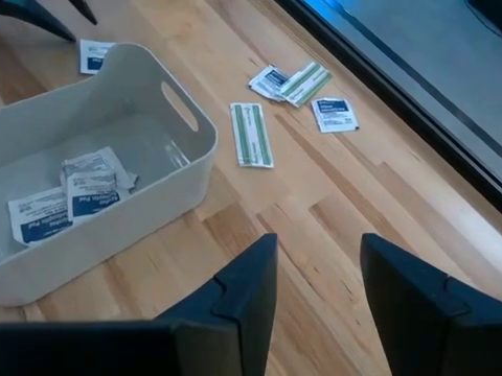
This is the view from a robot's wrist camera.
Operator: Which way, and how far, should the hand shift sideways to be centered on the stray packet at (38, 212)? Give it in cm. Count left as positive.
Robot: 21.7
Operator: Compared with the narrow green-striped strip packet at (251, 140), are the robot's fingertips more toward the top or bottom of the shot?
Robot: bottom
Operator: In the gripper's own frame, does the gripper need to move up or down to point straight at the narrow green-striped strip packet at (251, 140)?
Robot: down
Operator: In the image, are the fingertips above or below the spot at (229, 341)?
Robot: above
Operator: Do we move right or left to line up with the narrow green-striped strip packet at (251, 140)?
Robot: left
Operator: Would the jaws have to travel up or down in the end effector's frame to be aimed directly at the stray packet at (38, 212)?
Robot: down
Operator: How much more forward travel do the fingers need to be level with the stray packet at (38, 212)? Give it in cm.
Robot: 15.1
